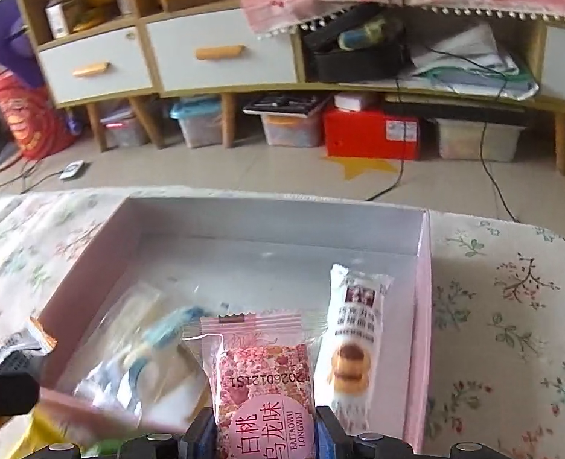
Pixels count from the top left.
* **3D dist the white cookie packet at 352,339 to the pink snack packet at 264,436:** 6 inches
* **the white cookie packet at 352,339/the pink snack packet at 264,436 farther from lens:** the white cookie packet
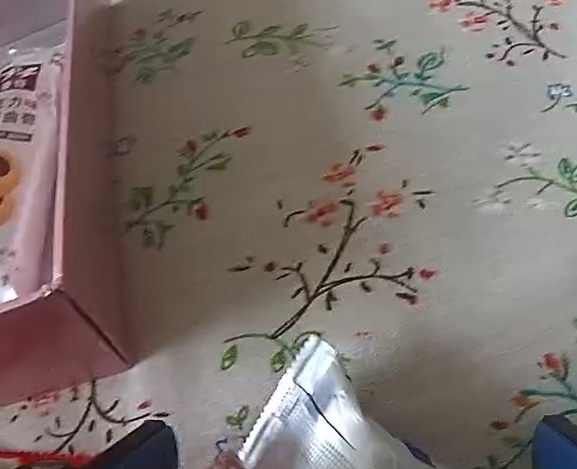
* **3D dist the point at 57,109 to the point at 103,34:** 2 inches
